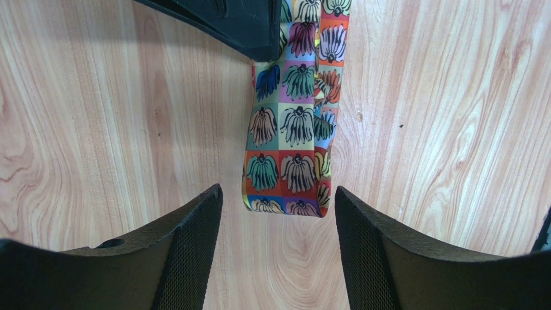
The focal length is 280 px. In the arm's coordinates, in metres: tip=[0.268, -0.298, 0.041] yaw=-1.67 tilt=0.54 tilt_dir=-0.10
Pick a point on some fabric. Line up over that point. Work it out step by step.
Fabric: at (286, 187)
Going straight down, the gripper lands at: (277, 193)
Gap right in the image ≈ 0.004 m
Gap up in the image ≈ 0.007 m
Image right, in the arm's axes = (cos(yaw), sin(yaw)) = (cos(-1.67), sin(-1.67)) = (-0.099, -0.995)
Image up, in the arm's axes = (-sin(yaw), cos(yaw)) = (0.995, -0.099)
Move = gap right × image right + gap up × image up = 0.004 × (-0.099, -0.995) + 0.007 × (0.995, -0.099) = (0.007, -0.005) m
New position = tip + move = (0.268, -0.298) + (0.007, -0.005) = (0.275, -0.303) m
Distance to move = √(0.007² + (-0.005)²) = 0.009 m
Lined up before the move (within 0.02 m)? 0.009 < 0.02, so yes
